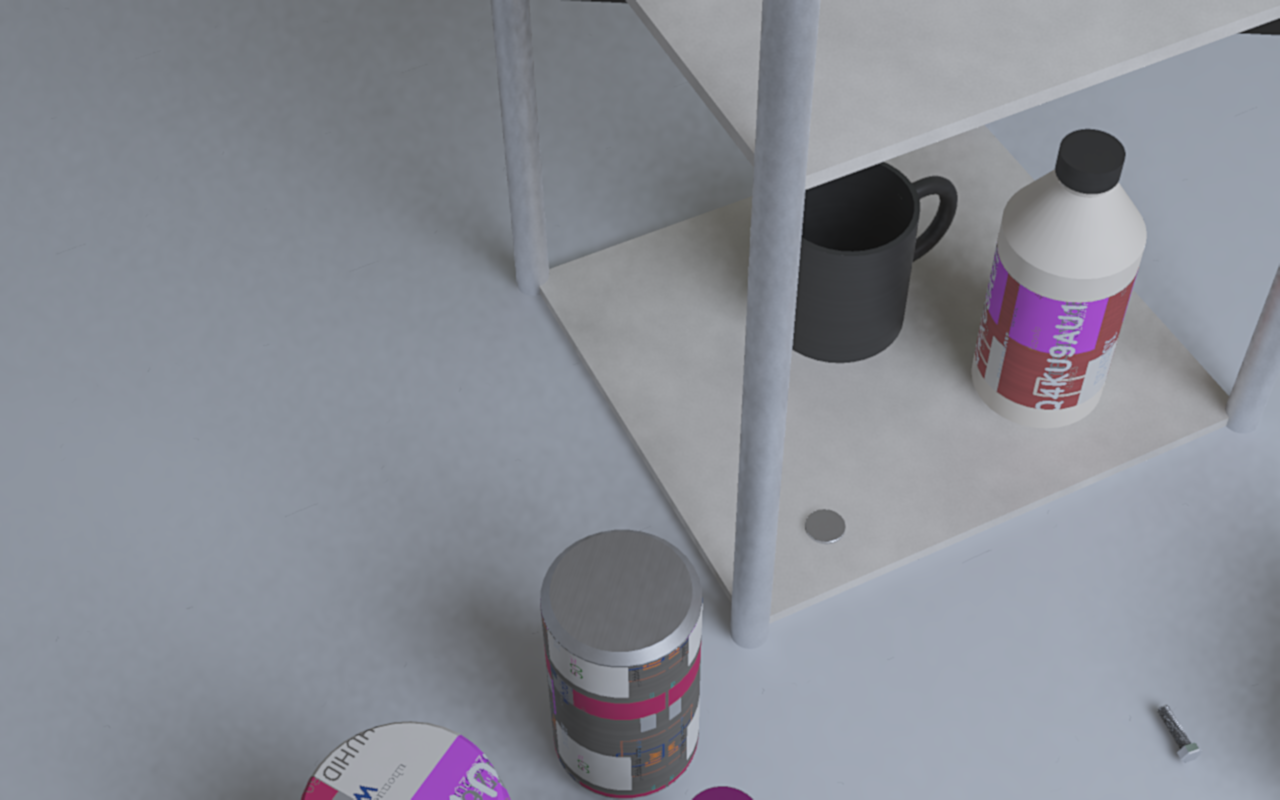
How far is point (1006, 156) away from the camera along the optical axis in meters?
1.062

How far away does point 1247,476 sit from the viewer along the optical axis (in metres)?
0.922

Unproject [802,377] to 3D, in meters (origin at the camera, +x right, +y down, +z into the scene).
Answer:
(0.085, -0.012, 0.958)

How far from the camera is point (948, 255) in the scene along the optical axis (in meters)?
1.012

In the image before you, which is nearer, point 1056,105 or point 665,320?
point 665,320

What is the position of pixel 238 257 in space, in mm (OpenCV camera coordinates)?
(-226, -80, 1026)

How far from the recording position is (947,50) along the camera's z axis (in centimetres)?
68.3

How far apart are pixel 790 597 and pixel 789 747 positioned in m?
0.077

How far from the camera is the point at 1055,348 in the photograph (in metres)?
0.886

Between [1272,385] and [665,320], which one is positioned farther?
[665,320]

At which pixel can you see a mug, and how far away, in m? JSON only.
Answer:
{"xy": [867, 284], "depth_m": 0.918}

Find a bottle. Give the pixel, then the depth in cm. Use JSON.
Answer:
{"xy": [1059, 287], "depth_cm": 85.4}

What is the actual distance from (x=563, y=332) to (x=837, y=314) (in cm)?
15.3

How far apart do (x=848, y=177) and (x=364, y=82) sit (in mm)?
332

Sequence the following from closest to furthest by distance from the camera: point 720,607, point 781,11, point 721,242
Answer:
point 781,11 → point 720,607 → point 721,242

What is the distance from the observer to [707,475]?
91.8 cm

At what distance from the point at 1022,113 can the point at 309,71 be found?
43.6 centimetres

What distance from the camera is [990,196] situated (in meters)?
1.041

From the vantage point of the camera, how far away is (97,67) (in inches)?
44.51
